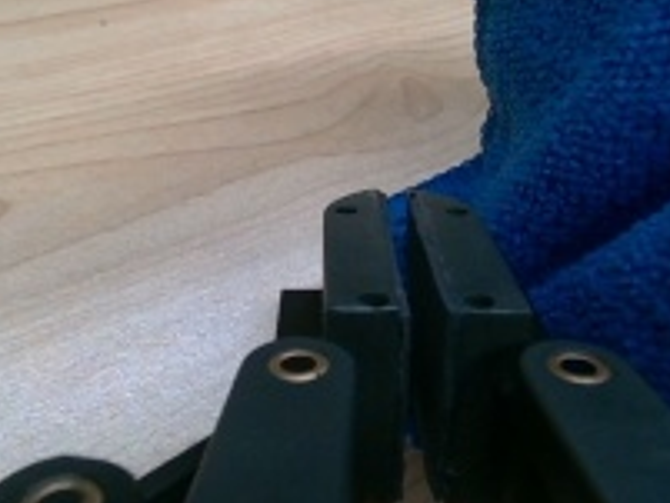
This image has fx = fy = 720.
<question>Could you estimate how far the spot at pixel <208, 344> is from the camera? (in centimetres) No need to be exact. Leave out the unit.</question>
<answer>14</answer>
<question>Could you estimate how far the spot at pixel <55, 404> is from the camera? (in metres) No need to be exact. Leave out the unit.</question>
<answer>0.12</answer>
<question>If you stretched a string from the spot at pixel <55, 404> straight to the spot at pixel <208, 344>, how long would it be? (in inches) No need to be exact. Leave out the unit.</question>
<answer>1</answer>
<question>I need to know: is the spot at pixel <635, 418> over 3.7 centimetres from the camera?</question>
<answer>Yes.</answer>
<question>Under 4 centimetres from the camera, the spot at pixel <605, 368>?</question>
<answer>No.</answer>
